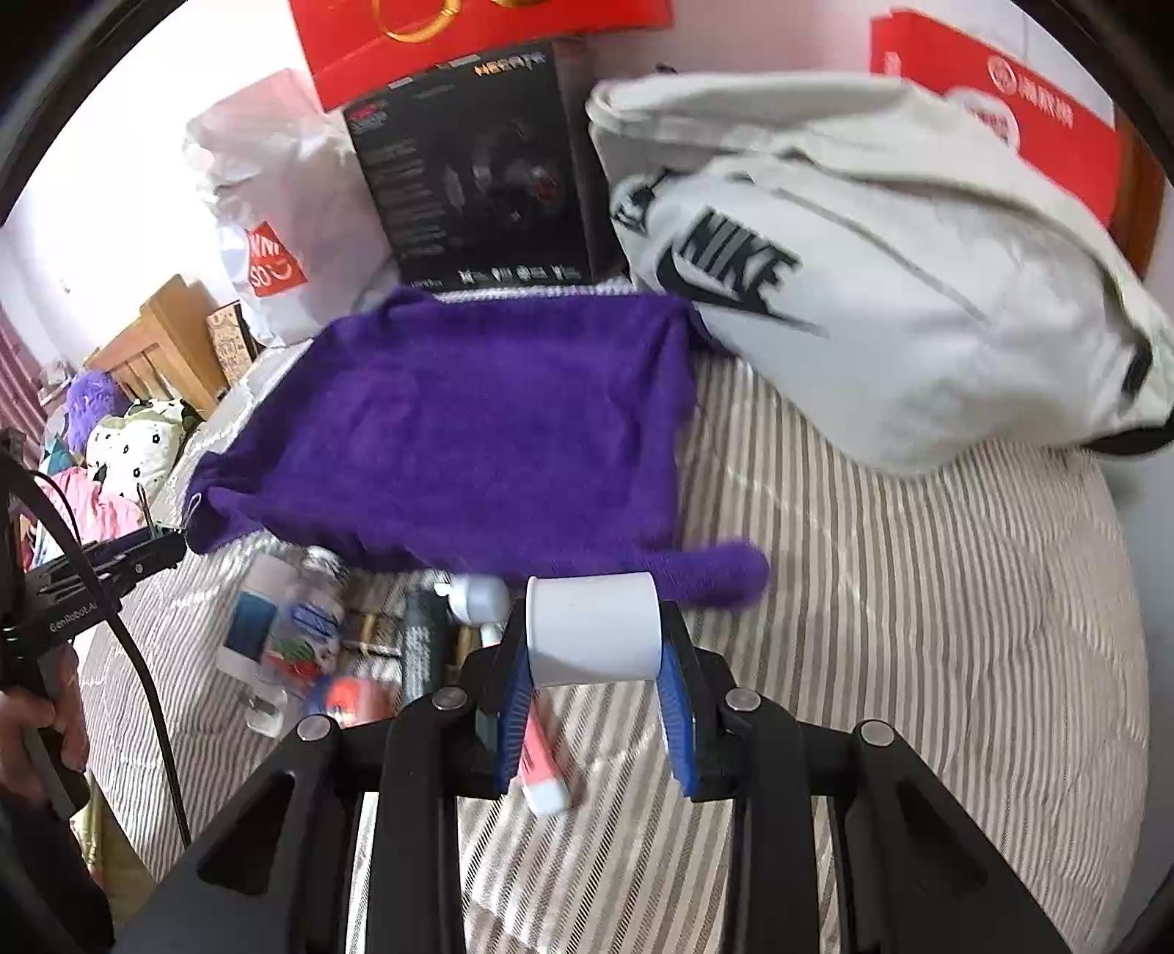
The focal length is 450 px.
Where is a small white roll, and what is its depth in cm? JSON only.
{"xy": [593, 630], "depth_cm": 10.1}
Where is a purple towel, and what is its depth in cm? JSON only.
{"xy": [507, 439], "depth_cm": 26.9}
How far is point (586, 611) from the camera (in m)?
0.103
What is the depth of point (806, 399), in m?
0.234
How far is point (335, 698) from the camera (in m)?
0.170
